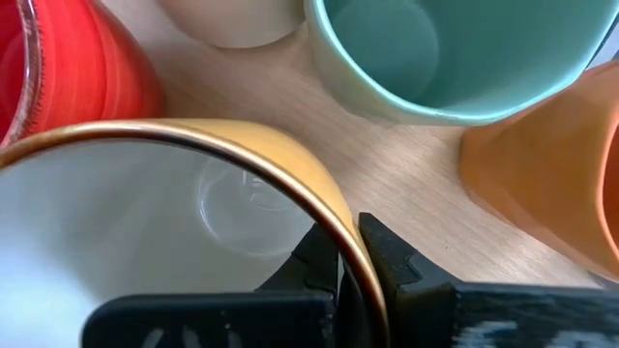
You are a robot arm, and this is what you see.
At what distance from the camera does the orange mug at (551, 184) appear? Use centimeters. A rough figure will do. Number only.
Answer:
11
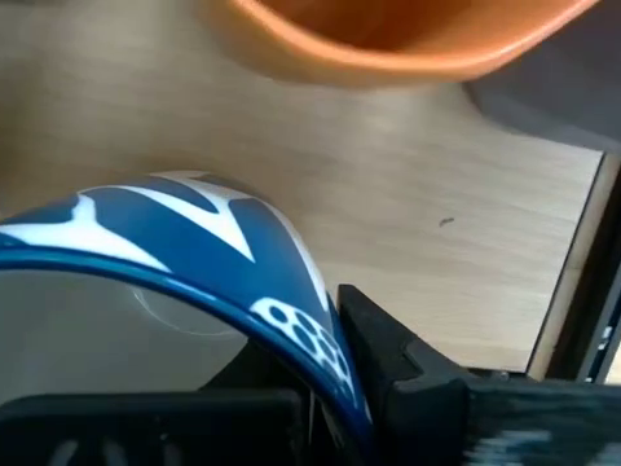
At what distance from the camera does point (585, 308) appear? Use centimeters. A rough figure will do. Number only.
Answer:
25
